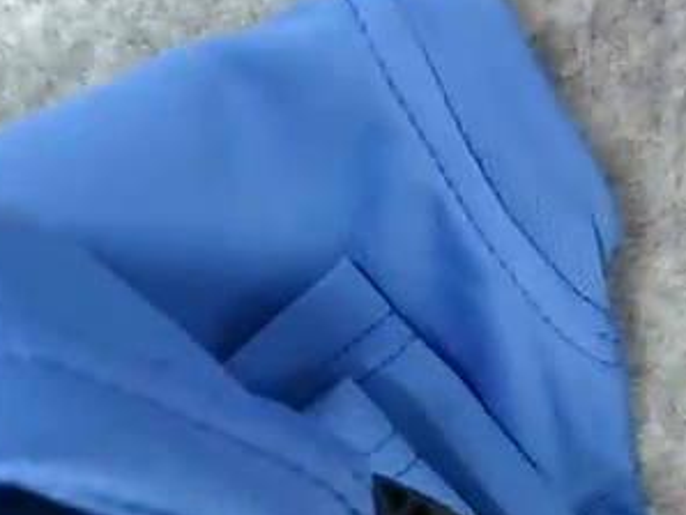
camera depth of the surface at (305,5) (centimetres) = 18.6
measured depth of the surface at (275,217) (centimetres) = 17.9
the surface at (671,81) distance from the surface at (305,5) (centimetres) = 6.9
